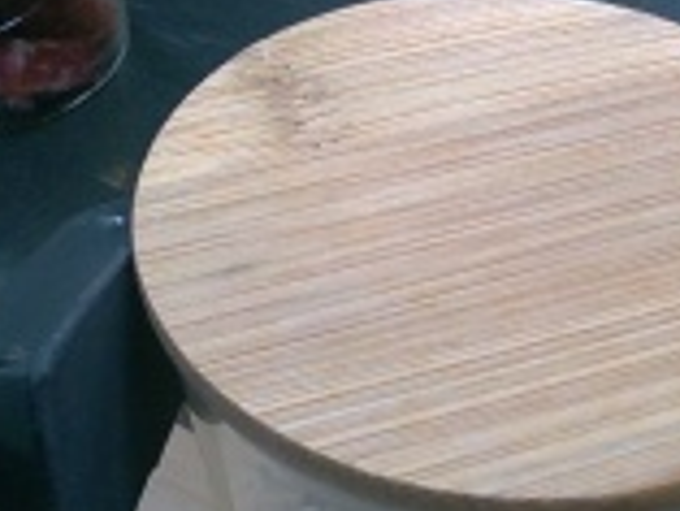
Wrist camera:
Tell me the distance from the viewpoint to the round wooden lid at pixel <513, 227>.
3.1 inches.
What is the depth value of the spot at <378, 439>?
2.6 inches.
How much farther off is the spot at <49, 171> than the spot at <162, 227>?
5.1 inches.
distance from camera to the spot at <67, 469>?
2.9 inches.
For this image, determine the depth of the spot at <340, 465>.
2.6 inches.
